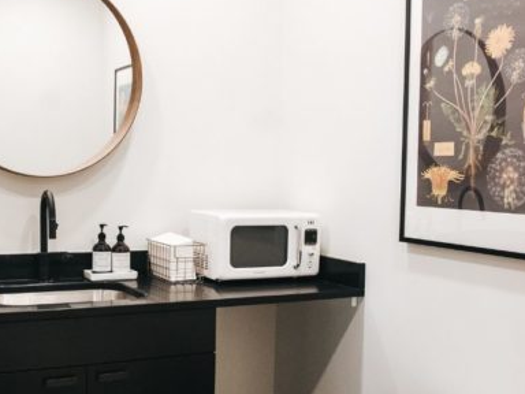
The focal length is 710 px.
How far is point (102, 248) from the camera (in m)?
2.557
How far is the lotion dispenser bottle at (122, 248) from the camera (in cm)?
259.0
